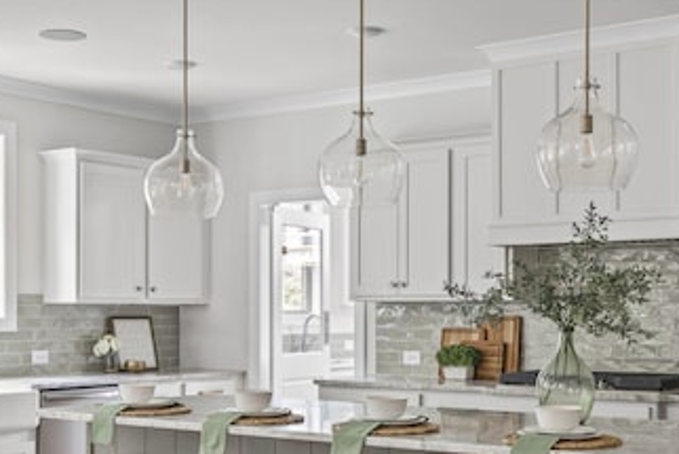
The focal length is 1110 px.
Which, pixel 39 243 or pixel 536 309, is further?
pixel 39 243

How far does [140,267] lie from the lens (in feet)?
23.9

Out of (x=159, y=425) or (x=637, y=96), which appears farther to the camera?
(x=637, y=96)

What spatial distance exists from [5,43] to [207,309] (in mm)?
2548

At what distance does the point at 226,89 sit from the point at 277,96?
1.24ft

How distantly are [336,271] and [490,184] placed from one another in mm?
2526

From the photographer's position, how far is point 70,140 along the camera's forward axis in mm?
7255

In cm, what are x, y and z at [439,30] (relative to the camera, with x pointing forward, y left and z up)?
(560, -50, 97)

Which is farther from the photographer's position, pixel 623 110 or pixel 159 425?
pixel 623 110

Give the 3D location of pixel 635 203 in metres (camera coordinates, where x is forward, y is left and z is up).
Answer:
(5.42, -1.45, 0.11)

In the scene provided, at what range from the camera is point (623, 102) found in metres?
5.47

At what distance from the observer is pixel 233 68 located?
21.3 ft

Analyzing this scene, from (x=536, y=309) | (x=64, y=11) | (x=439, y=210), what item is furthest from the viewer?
(x=439, y=210)

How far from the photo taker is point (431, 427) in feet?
11.8

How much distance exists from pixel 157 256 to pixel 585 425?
172 inches

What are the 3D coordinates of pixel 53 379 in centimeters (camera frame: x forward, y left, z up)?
(648, 165, -88)

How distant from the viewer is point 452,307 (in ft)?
21.4

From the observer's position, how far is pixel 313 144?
7.33m

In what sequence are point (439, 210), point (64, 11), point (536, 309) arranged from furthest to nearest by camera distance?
point (439, 210)
point (64, 11)
point (536, 309)

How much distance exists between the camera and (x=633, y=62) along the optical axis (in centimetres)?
544

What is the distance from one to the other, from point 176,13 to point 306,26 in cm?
64

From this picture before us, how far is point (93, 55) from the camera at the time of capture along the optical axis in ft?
20.4

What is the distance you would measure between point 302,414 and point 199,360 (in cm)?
380
